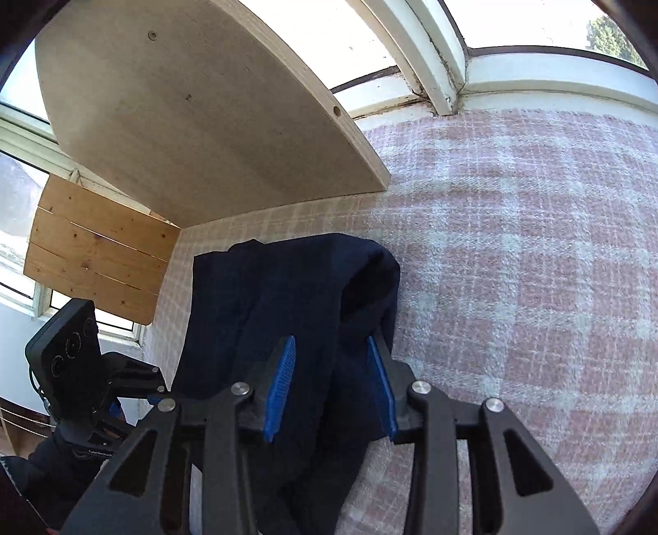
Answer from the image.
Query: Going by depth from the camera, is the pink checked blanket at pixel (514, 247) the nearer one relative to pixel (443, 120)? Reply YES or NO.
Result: YES
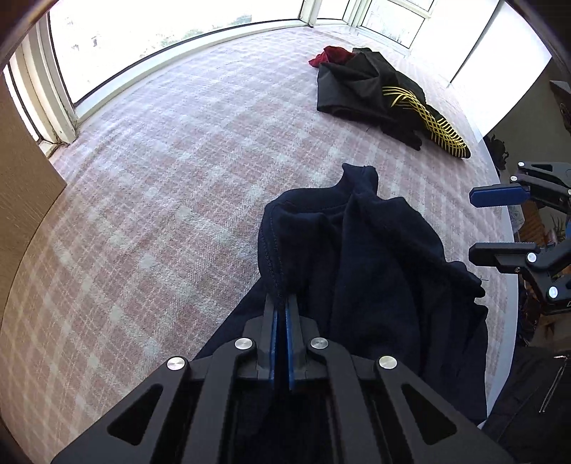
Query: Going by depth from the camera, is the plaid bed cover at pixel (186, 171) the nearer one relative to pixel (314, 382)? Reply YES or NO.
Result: NO
